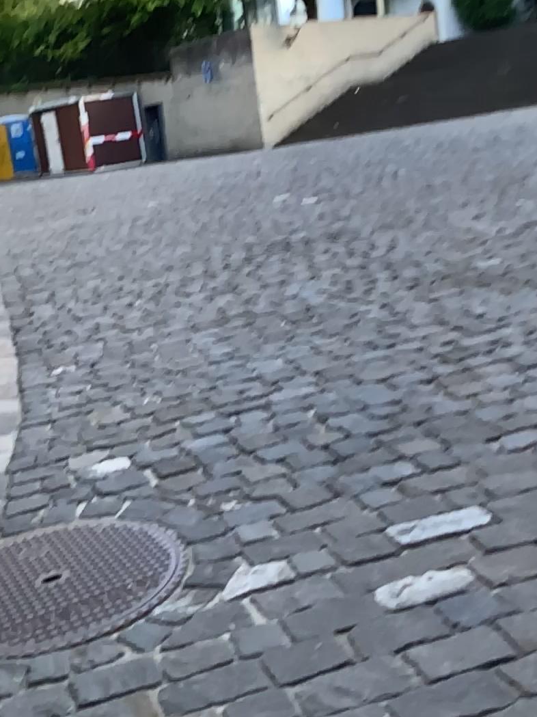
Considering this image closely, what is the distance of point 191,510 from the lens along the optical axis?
124 inches

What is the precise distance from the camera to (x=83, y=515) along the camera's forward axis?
3.23 m

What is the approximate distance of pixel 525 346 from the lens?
4.12m

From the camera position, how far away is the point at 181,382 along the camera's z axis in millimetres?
4316

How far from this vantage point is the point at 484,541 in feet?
8.89

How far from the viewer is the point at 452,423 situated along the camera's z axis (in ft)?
11.4

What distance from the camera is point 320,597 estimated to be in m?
2.56

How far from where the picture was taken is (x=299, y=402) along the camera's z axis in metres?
3.89

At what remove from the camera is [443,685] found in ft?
7.17
